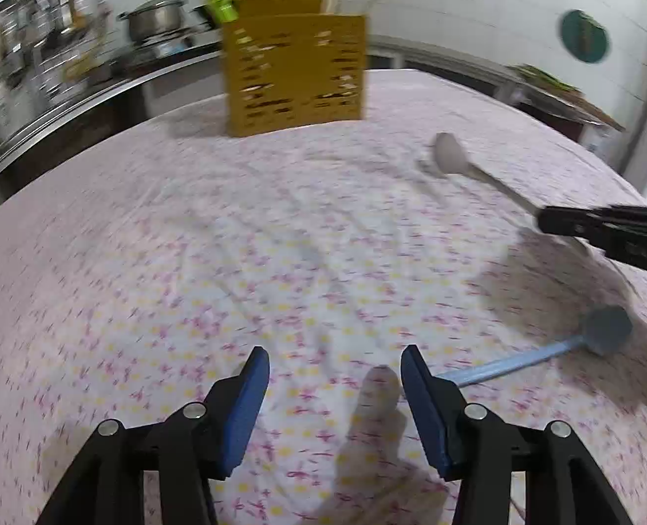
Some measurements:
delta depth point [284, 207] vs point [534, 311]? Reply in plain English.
The depth of point [284, 207] minus the depth of point [534, 311] comes out to 5.9 cm.

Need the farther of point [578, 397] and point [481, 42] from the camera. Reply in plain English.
Looking at point [578, 397] and point [481, 42], the one further back is point [481, 42].

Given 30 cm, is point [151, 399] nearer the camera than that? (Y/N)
Y

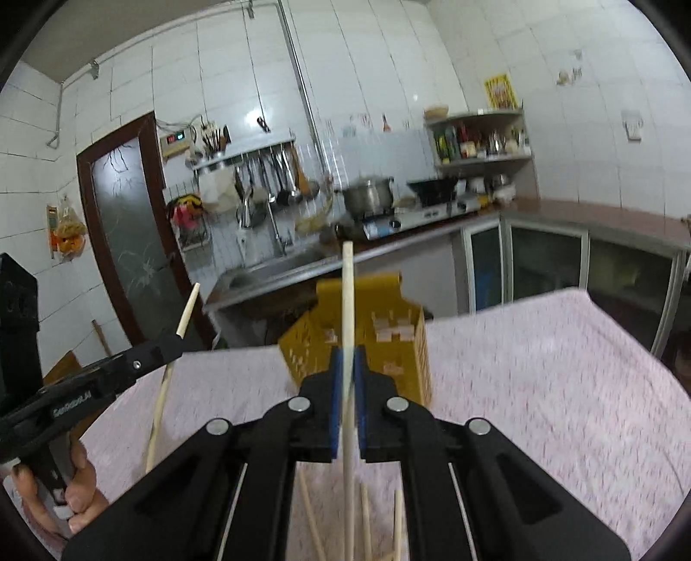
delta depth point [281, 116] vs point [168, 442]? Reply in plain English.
The depth of point [281, 116] minus the depth of point [168, 442] comes out to 102.1 cm.

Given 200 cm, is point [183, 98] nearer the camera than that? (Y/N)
Y

